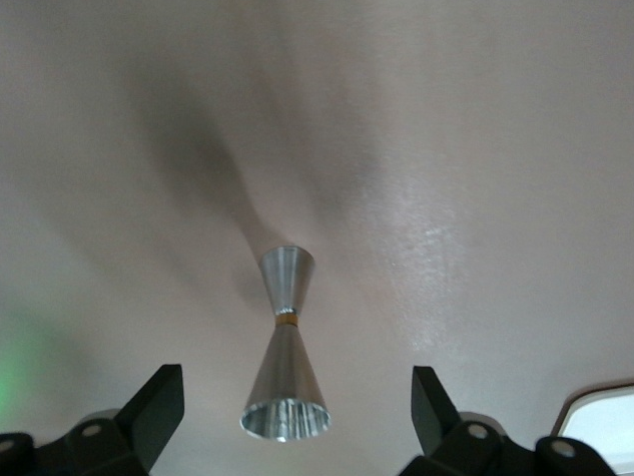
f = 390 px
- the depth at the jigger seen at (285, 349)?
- 0.220 meters.
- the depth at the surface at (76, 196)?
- 0.238 meters.
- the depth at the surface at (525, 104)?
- 0.214 meters.
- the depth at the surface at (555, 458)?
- 0.090 meters.
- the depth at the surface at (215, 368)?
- 0.370 meters.
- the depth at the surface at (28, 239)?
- 0.256 meters.
